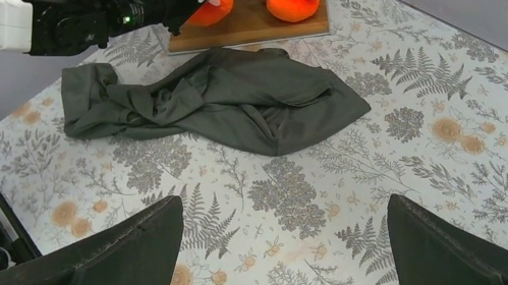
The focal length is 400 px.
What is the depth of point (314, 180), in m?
0.564
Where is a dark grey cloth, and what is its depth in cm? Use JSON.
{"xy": [264, 103], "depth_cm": 61.7}
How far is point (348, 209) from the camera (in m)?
0.536
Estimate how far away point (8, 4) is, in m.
0.360
